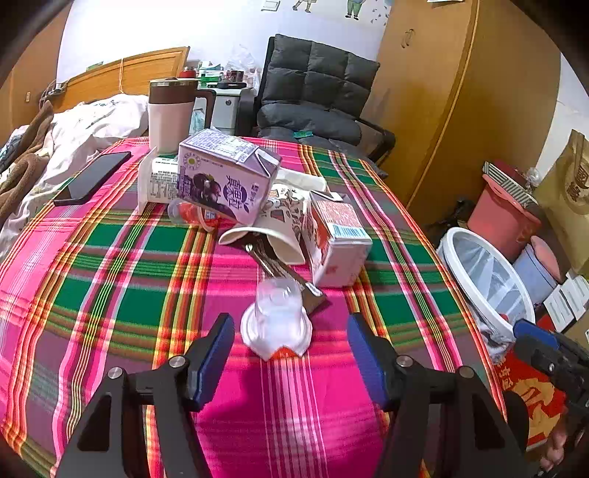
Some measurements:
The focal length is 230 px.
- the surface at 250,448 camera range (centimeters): 9.0
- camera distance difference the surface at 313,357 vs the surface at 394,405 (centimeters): 8.0
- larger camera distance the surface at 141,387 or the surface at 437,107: surface at 437,107
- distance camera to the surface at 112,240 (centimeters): 17.0
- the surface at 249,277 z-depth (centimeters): 17.9
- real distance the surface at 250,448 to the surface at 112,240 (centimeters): 21.1
